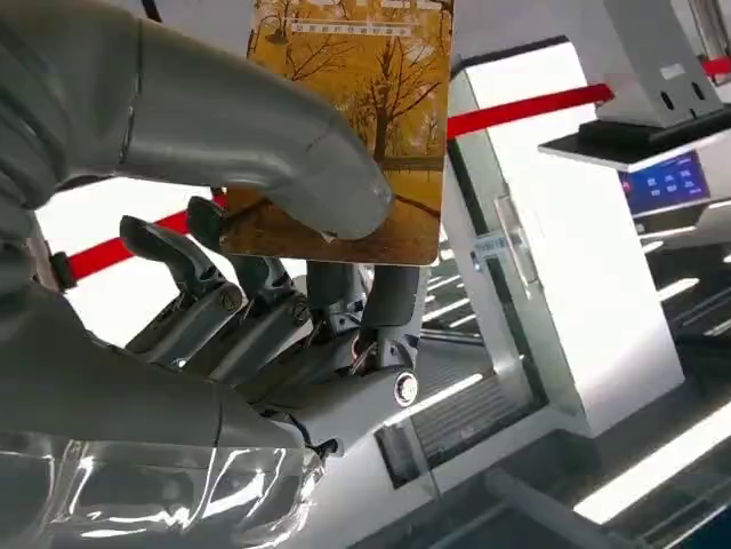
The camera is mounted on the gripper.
The camera sees the spot at pixel (592,154) at a depth of 1.18m.
The distance between the lens and the spot at pixel (583,486) is 3.09m.
The range from the camera to the spot at pixel (557,358) is 3.41m.
Measured in 3D, the distance from the spot at pixel (517,404) to the spot at pixel (676,398) is 1.15m.
The distance between the lens and the spot at pixel (567,340) is 3.32m.
